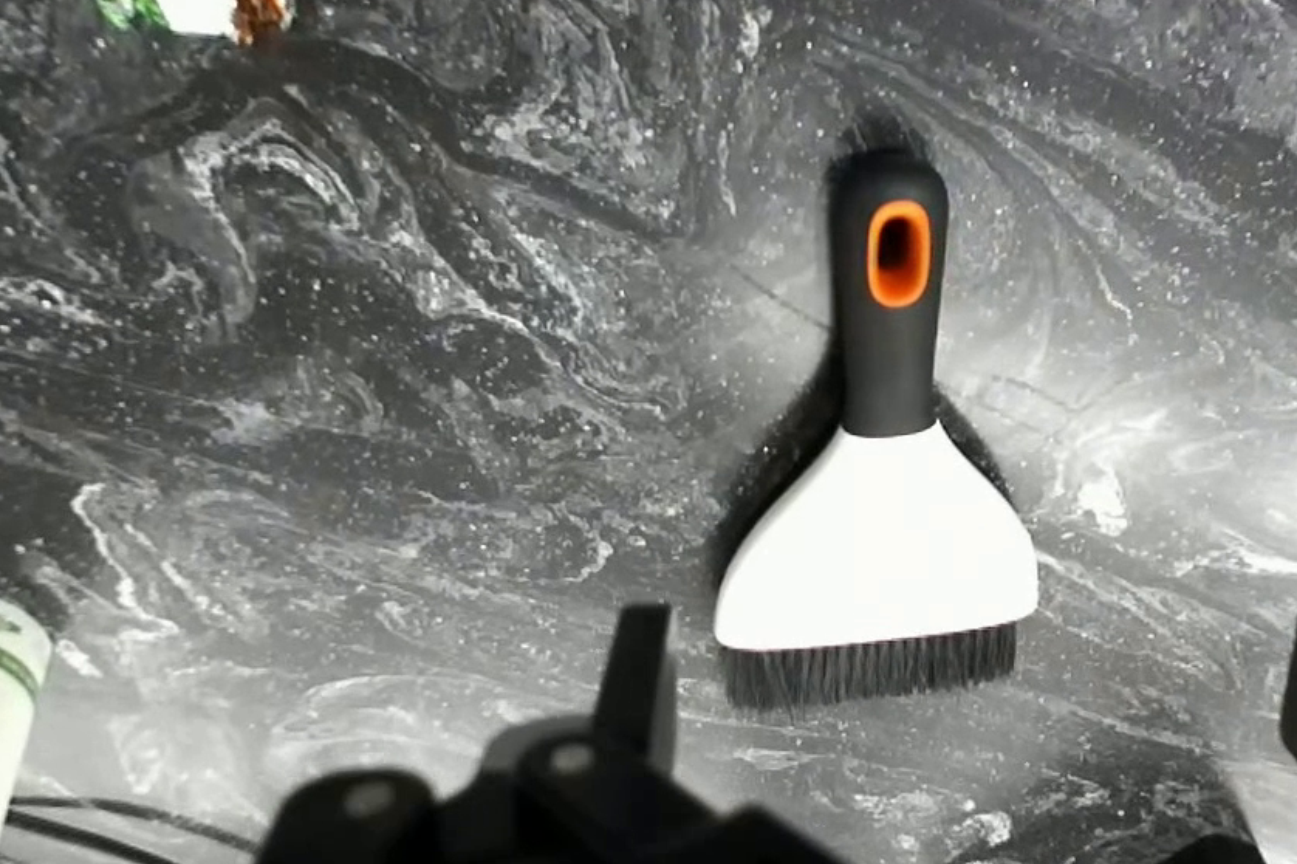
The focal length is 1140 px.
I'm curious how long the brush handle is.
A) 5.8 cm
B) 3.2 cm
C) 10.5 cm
C

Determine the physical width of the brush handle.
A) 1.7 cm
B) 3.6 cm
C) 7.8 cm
B

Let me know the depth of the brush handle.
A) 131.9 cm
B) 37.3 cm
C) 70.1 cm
B

